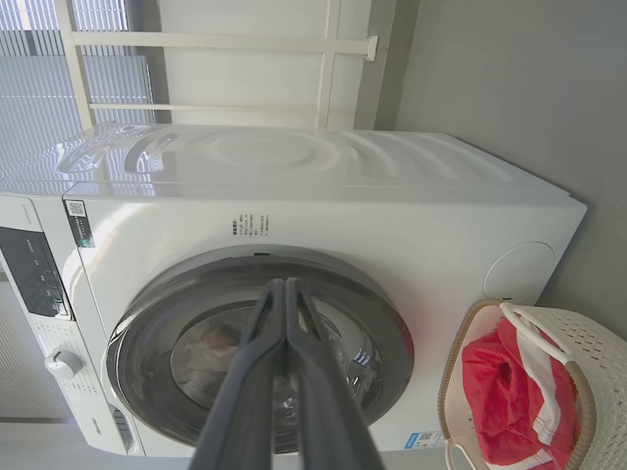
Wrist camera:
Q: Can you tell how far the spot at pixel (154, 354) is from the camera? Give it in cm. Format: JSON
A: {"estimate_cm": 45.3}
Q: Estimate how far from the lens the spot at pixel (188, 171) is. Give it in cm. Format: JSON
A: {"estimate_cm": 44.2}
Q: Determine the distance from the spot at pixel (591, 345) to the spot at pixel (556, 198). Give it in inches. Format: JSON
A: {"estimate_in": 7.4}
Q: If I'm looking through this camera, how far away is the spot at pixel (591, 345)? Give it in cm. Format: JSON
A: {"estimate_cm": 38.9}
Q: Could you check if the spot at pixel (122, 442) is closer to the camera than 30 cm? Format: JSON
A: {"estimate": false}
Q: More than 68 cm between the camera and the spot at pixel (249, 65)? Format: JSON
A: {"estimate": true}
